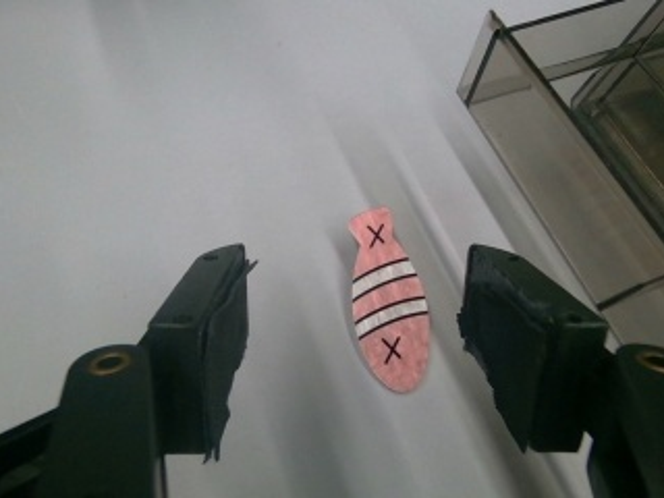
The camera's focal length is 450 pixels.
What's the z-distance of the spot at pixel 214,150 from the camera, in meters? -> 0.166
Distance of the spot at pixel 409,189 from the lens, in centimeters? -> 16.8
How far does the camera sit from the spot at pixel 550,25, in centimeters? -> 12.4
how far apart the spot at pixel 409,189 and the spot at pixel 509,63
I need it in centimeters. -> 5.9
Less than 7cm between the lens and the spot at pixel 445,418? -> No.
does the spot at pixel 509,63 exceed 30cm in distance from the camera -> No.
